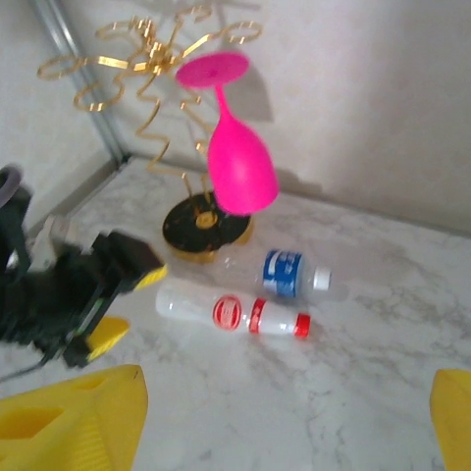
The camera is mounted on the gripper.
(1) If the red cap @ 302,323 were pushed toward the left edge of the photo, would it get horizontally farther from the bottle @ 184,299?
Solution: No.
(2) Which direction, left or right, must x grow across the image so that the red cap @ 302,323 gets a larger x than the bottle @ 184,299?
Solution: Right.
